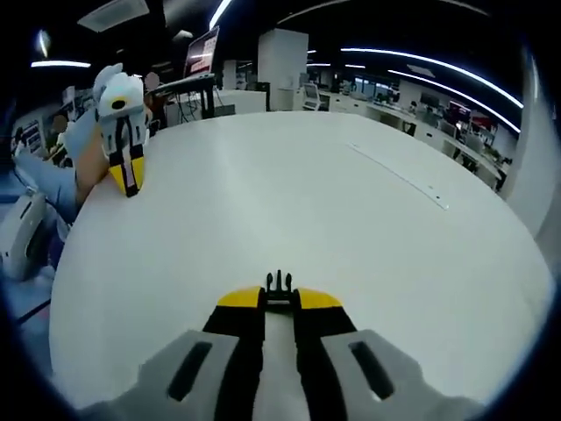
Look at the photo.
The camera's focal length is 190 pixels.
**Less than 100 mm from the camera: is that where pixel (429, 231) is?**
nope

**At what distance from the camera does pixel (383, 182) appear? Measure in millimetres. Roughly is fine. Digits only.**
281

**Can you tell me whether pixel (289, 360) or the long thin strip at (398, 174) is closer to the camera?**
pixel (289, 360)

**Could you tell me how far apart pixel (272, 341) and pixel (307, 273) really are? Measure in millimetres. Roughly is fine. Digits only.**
65

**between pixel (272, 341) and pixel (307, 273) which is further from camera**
pixel (307, 273)

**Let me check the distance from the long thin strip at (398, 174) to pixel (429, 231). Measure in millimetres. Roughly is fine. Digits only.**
170

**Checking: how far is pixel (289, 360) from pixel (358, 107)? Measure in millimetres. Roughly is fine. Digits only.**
2960

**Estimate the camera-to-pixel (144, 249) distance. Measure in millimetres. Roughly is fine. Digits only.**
149

